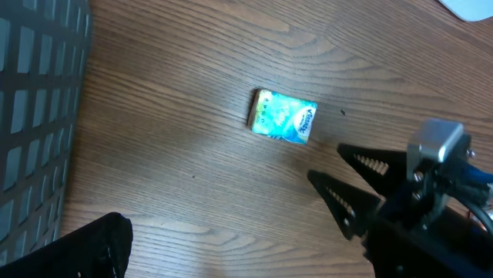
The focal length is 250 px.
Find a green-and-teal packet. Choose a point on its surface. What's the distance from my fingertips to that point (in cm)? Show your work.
Where the fingertips would meet: pixel (245, 228), depth ≈ 9.5 cm
Green-and-teal packet: pixel (281, 114), depth ≈ 29.8 cm
Ahead = object depth − fingertip depth = 29.8 − 9.5 = 20.3 cm
Right of the fingertips ≈ 4.1 cm
Down from the fingertips ≈ -6.3 cm
Straight-line distance = √(ahead² + right² + down²) = √(20.3² + 4.1² + (-6.3)²) = 21.6 cm
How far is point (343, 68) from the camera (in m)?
0.333
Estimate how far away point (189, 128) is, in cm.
31.0
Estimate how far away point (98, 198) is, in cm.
30.6
